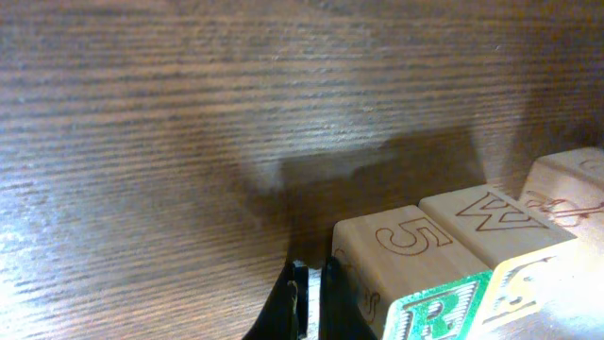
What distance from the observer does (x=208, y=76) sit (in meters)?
0.064

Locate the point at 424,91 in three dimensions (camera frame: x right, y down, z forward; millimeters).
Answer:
(33, -22, 83)

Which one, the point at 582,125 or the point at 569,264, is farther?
the point at 582,125

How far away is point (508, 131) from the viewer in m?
0.101

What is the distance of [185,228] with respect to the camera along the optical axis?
77 millimetres

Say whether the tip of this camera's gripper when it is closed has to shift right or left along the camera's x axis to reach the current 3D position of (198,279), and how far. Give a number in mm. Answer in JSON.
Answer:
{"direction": "left", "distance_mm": 28}

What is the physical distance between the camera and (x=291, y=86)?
0.070 meters

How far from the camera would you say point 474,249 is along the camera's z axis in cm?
8.2

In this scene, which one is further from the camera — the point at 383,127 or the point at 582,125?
the point at 582,125

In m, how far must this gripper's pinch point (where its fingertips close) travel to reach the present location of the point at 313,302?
0.015

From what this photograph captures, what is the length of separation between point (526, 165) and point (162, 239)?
0.409 feet

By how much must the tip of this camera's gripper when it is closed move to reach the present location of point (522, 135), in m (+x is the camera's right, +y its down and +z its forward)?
(0.077, -0.046, 0.009)

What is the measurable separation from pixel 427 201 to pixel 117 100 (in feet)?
0.296

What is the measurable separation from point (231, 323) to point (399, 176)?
0.071m

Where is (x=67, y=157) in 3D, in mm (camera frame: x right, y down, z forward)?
(-48, -3, 62)

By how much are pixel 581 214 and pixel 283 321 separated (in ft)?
0.343

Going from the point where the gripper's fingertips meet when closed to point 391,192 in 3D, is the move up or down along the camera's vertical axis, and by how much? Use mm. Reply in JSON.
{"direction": "up", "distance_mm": 27}

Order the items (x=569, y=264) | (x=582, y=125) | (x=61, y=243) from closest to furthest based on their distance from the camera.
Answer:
1. (x=61, y=243)
2. (x=569, y=264)
3. (x=582, y=125)

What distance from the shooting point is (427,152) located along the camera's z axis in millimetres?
93

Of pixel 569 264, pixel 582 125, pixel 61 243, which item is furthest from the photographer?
pixel 582 125

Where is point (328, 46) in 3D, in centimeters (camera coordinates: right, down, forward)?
(0.6, -2.8, 6.9)

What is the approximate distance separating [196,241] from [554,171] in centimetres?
12.2

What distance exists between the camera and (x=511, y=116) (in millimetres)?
98

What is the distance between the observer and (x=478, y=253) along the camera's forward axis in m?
0.081

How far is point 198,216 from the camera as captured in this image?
0.253ft

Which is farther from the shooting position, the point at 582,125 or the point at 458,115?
the point at 582,125

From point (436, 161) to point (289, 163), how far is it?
1.91 inches
